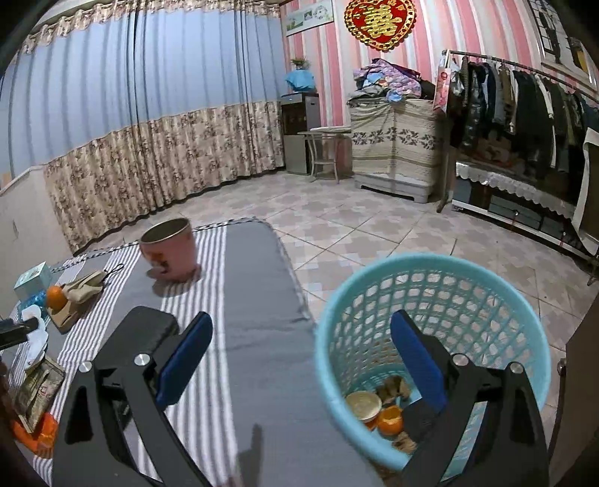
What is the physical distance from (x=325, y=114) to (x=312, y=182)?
3.074ft

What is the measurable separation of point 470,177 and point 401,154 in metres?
0.597

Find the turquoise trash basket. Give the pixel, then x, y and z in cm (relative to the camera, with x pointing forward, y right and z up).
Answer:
(431, 270), at (25.6, 16.4, -3.1)

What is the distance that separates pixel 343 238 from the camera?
4.329ft

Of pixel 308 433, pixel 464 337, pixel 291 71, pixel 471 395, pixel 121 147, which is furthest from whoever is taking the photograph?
pixel 291 71

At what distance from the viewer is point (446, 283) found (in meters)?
0.255

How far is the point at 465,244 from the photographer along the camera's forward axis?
3.769 ft

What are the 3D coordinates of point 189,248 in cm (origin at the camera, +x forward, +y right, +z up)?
(27.9, -14.5, -0.4)

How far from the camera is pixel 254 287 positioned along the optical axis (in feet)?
0.881

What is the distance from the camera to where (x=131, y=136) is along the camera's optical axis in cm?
156.6

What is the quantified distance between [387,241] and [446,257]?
104.6 centimetres

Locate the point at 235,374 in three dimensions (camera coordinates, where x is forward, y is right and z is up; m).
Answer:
(0.168, -0.054, -0.109)

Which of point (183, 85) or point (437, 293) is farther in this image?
point (183, 85)

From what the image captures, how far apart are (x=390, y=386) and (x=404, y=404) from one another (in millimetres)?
47

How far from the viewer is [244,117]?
7.751ft

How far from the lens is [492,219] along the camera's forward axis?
4.608 ft

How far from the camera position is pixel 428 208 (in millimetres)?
1628

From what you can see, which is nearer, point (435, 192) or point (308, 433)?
point (308, 433)
